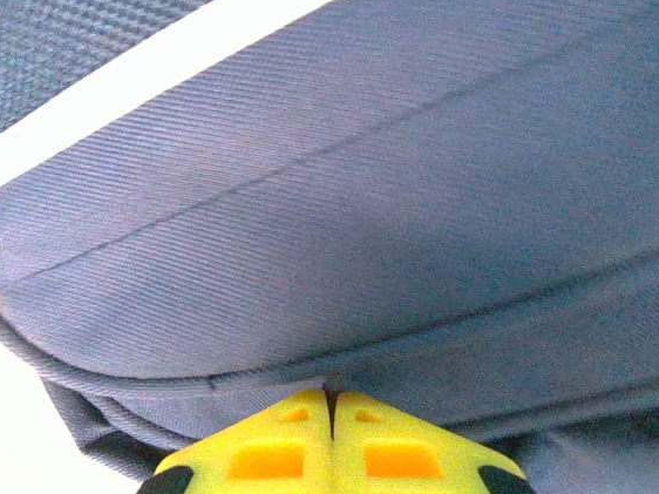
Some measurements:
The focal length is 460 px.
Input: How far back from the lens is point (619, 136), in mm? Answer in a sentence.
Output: Measured from the camera, point (619, 136) is 73 mm away.
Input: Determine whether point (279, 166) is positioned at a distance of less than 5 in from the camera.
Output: yes
